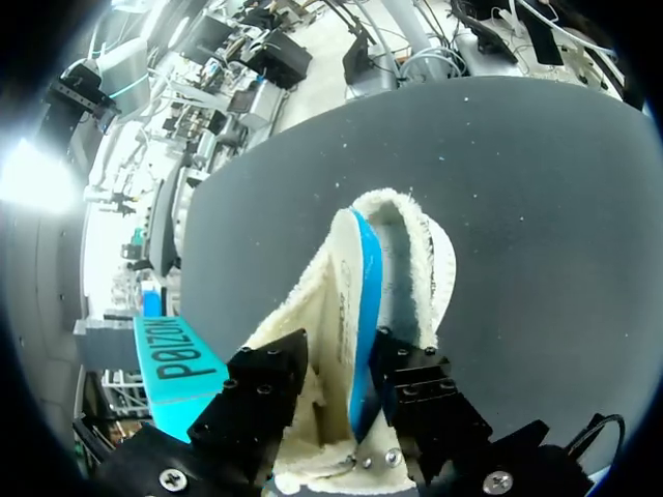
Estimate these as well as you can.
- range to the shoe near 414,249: 10.4 cm
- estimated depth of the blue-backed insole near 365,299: 8.7 cm
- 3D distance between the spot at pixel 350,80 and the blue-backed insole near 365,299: 102.5 cm
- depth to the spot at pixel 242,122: 152.7 cm
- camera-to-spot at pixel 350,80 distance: 74.0 cm
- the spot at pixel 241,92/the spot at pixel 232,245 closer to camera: The spot at pixel 232,245
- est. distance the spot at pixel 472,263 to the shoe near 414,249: 5.4 cm
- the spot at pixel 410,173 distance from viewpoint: 15.6 cm
